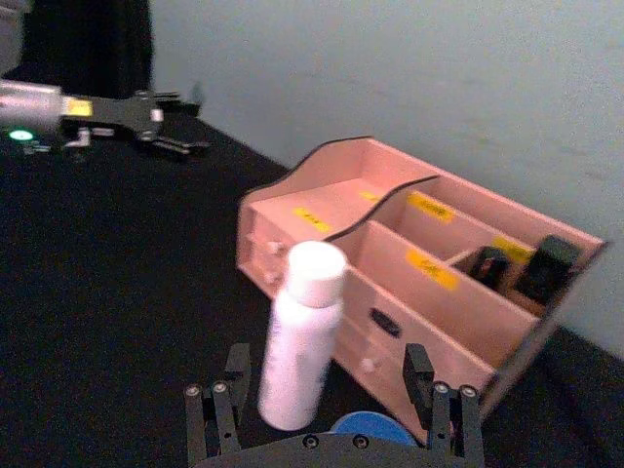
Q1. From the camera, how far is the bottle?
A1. Somewhere near 0.227 m.

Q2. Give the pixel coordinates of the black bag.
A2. This photo doesn't show any black bag.

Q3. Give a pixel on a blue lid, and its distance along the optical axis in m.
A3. (366,425), 0.237 m

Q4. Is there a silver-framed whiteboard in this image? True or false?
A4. False.

